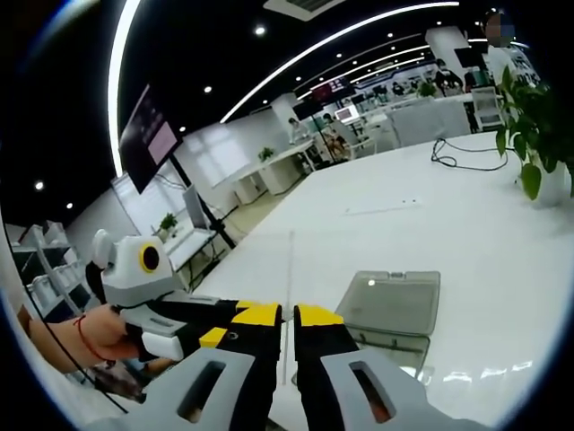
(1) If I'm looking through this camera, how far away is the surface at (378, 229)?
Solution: 45.2 cm from the camera.
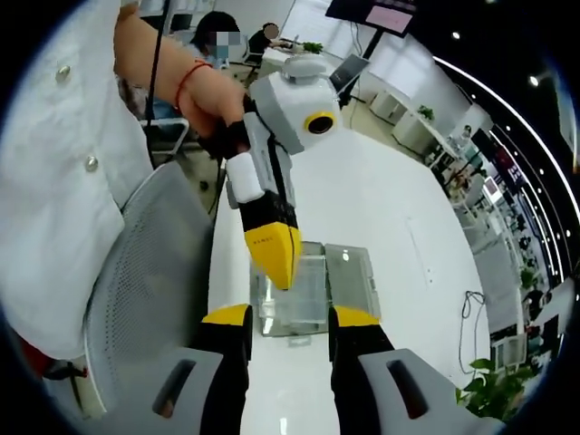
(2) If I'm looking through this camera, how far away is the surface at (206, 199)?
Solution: 116.6 cm from the camera.
